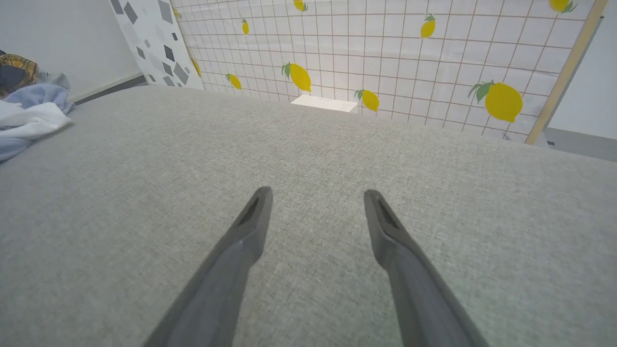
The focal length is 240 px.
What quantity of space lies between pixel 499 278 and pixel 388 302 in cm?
5.0

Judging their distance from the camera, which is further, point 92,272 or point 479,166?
point 479,166

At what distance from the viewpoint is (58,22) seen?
1.30 m

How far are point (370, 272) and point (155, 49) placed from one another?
4.858 feet

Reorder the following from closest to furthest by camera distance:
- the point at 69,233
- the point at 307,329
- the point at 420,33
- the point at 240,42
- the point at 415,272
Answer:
the point at 415,272, the point at 307,329, the point at 69,233, the point at 420,33, the point at 240,42

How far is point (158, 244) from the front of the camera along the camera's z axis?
12.9 centimetres

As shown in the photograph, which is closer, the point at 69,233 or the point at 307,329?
the point at 307,329

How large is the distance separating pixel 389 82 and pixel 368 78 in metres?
0.07

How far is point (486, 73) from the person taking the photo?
55.5 centimetres

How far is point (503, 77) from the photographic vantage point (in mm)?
542

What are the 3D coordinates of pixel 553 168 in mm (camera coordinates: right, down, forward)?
(169, -3, 156)

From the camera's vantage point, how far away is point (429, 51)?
0.59 metres

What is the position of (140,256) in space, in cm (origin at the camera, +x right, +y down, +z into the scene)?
(-9.0, 4.5, 12.4)

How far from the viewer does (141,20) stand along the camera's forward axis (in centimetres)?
108.0

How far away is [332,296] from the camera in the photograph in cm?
9.9

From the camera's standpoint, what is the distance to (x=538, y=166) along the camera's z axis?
0.16 m

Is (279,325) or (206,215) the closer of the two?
(279,325)

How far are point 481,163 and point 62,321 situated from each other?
0.842ft

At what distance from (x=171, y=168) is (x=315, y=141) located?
0.12 metres

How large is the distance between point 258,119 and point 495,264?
0.23 meters

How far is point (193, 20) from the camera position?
927 mm

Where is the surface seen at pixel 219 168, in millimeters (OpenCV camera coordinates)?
(-69, -3, 183)

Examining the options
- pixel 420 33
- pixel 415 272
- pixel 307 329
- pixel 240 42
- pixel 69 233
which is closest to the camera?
pixel 415 272
